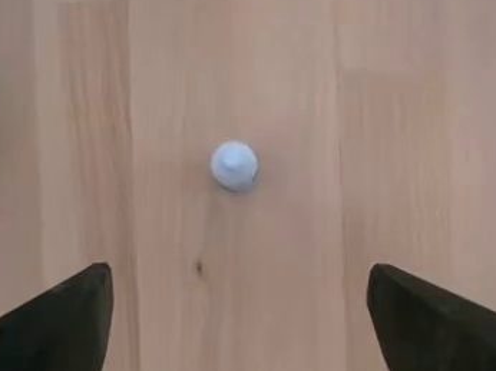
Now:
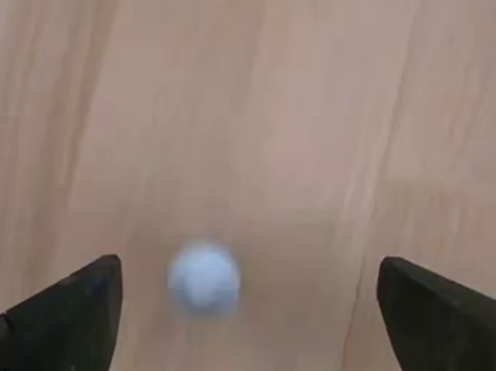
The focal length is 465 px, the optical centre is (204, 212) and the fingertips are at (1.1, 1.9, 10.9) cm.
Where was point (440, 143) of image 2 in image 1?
[372, 33]
